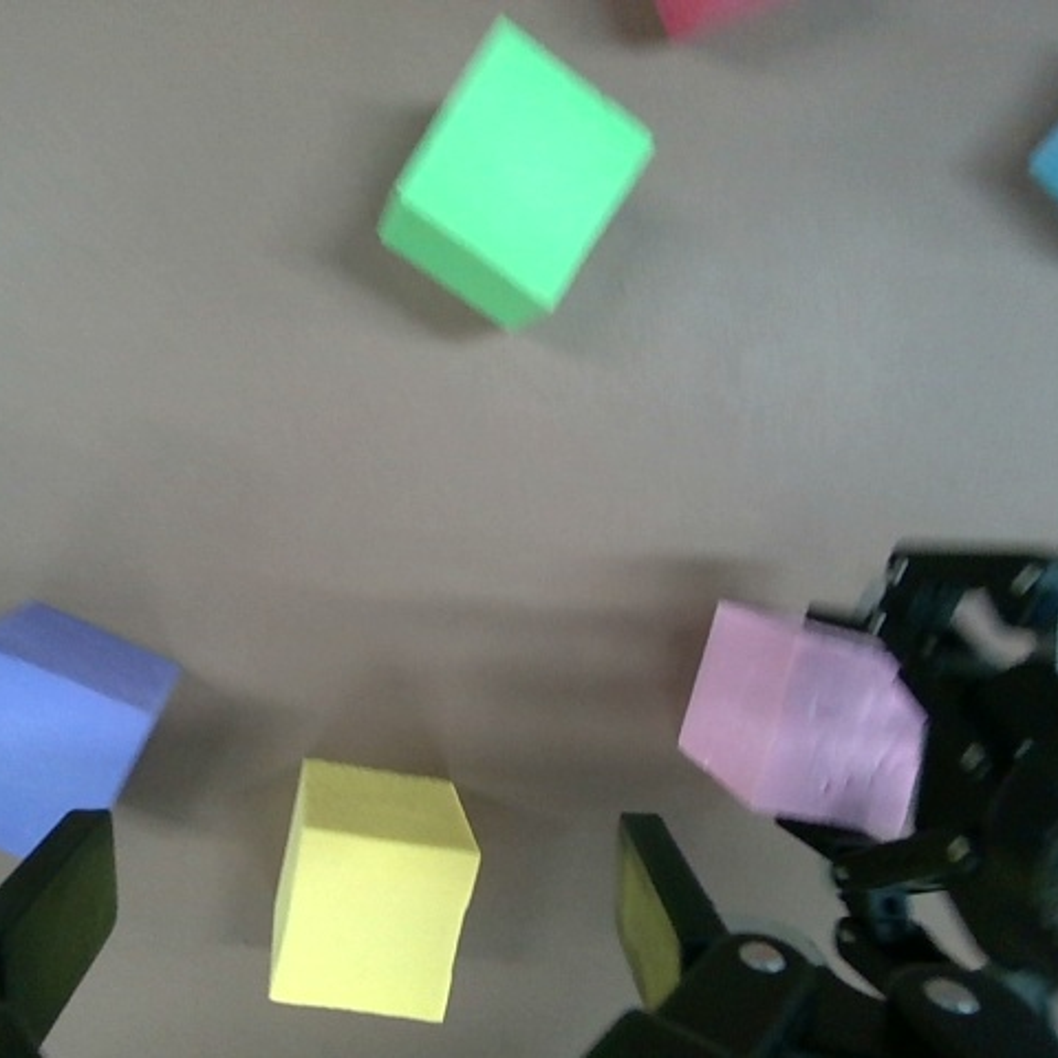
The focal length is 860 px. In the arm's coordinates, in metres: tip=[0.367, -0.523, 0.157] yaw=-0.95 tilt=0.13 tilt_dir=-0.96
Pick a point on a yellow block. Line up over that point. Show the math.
Yellow block: pixel (380, 854)
Where the gripper would land: (337, 665)
Gap right in the image ≈ 0.010 m
Gap up in the image ≈ -0.049 m
Image right, in the arm's axes = (cos(yaw), sin(yaw)) = (cos(-0.95), sin(-0.95)) = (0.582, -0.813)
Image up, in the arm's axes = (-sin(yaw), cos(yaw)) = (0.813, 0.582)
Move = gap right × image right + gap up × image up = 0.010 × (0.582, -0.813) + (-0.049) × (0.813, 0.582) = (-0.034, -0.037) m
New position = tip + move = (0.367, -0.523) + (-0.034, -0.037) = (0.333, -0.560) m
Distance to move = √((-0.034)² + (-0.037)²) = 0.050 m
Lined up to begin with (within 0.02 m)? 0.050 ≥ 0.02, so no
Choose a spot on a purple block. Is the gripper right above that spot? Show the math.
Purple block: pixel (47, 710)
Where the gripper would land: (337, 665)
Gap right in the image ≈ -0.090 m
Gap up in the image ≈ 0.004 m
Image right, in the arm's axes = (cos(yaw), sin(yaw)) = (cos(-0.95), sin(-0.95)) = (0.582, -0.813)
Image up, in the arm's axes = (-sin(yaw), cos(yaw)) = (0.813, 0.582)
Move = gap right × image right + gap up × image up = -0.090 × (0.582, -0.813) + 0.004 × (0.813, 0.582) = (-0.049, 0.075) m
New position = tip + move = (0.367, -0.523) + (-0.049, 0.075) = (0.318, -0.448) m
Distance to move = √((-0.049)² + 0.075²) = 0.090 m
Lined up (within 0.02 m)? 0.090 ≥ 0.02, so no
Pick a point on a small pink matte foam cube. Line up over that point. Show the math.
Small pink matte foam cube: pixel (805, 726)
Where the gripper would land: (337, 665)
Gap right in the image ≈ 0.157 m
Gap up in the image ≈ -0.016 m
Image right, in the arm's axes = (cos(yaw), sin(yaw)) = (cos(-0.95), sin(-0.95)) = (0.582, -0.813)
Image up, in the arm's axes = (-sin(yaw), cos(yaw)) = (0.813, 0.582)
Move = gap right × image right + gap up × image up = 0.157 × (0.582, -0.813) + (-0.016) × (0.813, 0.582) = (0.078, -0.137) m
New position = tip + move = (0.367, -0.523) + (0.078, -0.137) = (0.445, -0.660) m
Distance to move = √(0.078² + (-0.137)²) = 0.158 m
Lined up to begin with (within 0.02 m)? 0.158 ≥ 0.02, so no
